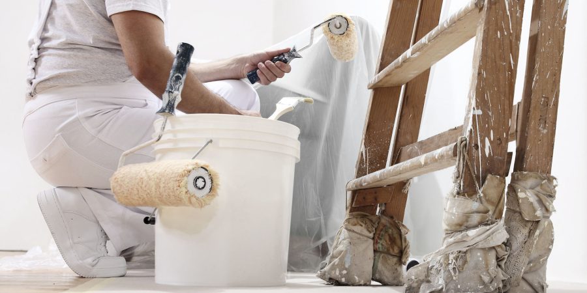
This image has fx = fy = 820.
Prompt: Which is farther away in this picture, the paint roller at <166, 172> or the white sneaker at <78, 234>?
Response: The white sneaker.

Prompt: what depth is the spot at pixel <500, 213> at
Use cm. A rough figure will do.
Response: 147 centimeters.

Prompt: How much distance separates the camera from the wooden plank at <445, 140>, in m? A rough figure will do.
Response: 1.74 meters.

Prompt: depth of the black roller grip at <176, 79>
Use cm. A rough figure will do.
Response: 170 centimeters.

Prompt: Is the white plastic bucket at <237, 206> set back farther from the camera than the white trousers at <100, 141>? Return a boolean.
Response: False

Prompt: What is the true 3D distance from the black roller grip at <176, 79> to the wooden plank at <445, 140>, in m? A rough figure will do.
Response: 0.58 meters.

